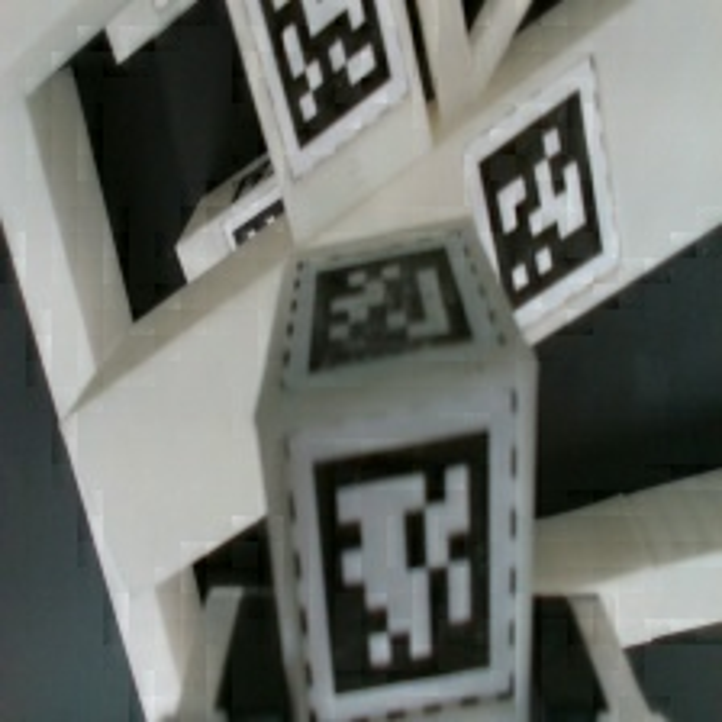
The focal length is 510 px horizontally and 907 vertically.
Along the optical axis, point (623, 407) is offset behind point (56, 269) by 0.036 m.
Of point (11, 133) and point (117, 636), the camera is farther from point (117, 636).
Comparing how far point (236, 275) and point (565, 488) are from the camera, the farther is point (565, 488).
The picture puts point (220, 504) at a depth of 0.121 m.
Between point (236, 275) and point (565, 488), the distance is 0.173 m.
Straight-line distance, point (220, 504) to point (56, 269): 0.110 m.
